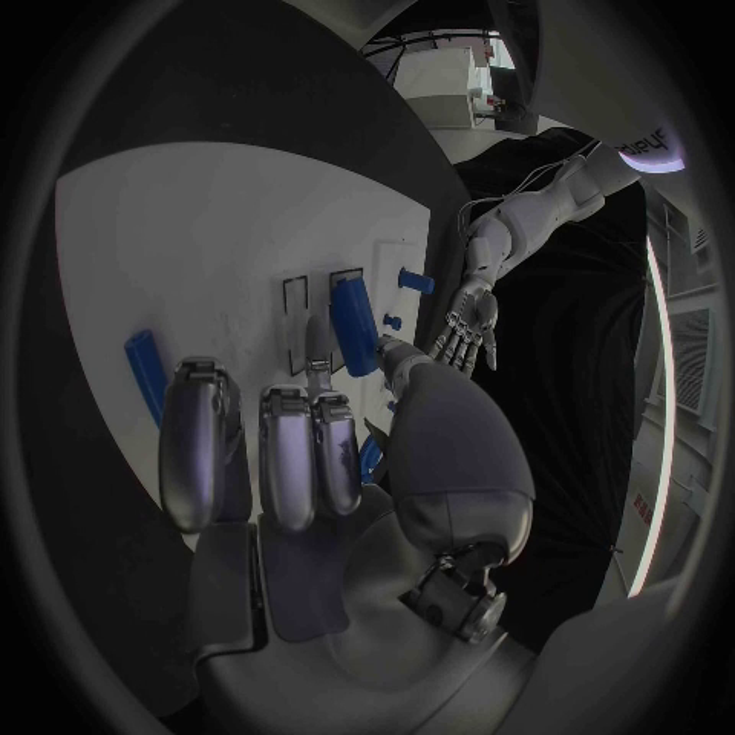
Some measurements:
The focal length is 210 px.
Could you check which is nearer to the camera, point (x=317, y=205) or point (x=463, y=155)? Point (x=317, y=205) is the nearer one.
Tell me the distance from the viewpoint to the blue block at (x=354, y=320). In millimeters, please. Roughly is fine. 145 millimeters, roughly.
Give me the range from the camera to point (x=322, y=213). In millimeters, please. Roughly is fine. 134 millimeters or so.
